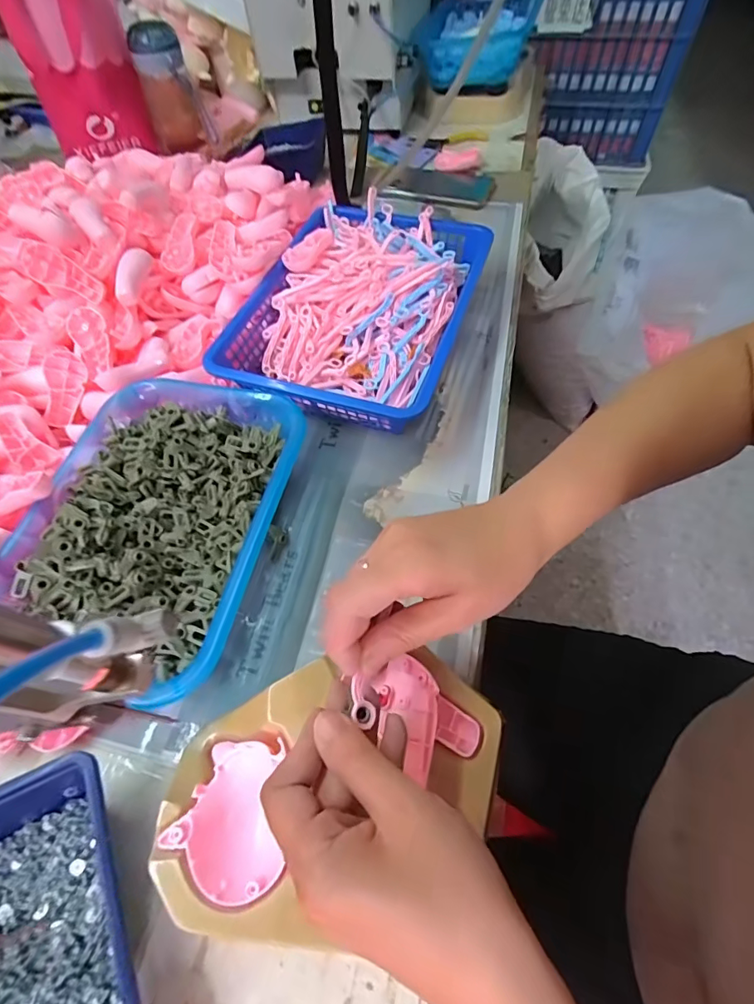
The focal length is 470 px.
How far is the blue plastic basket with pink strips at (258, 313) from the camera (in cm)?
48.7
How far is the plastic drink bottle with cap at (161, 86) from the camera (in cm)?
68.5
